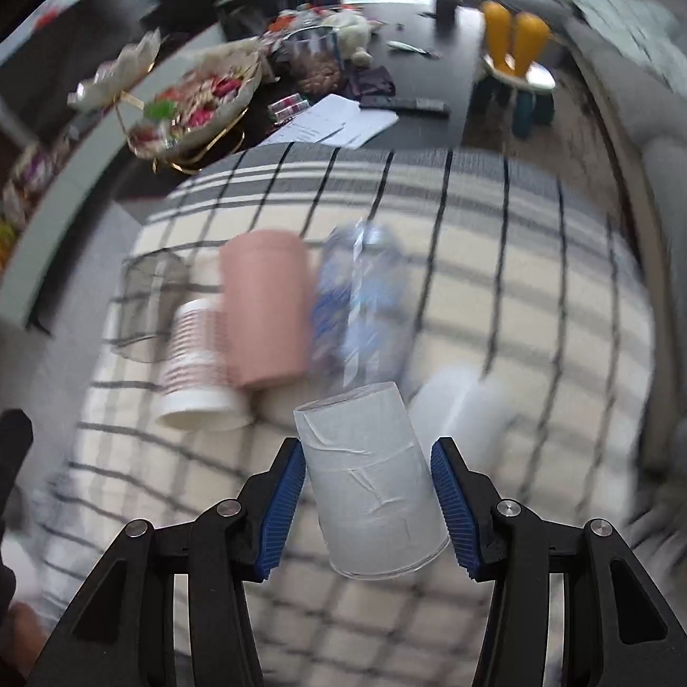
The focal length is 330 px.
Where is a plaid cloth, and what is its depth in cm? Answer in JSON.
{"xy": [531, 291], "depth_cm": 24.9}
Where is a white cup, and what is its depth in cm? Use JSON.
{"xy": [382, 523], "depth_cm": 9.5}
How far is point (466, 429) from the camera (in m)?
0.173
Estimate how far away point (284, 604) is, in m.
0.213
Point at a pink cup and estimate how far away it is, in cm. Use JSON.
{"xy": [267, 280], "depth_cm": 20.8}
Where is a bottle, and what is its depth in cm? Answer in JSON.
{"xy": [361, 313], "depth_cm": 19.2}
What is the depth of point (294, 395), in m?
0.252
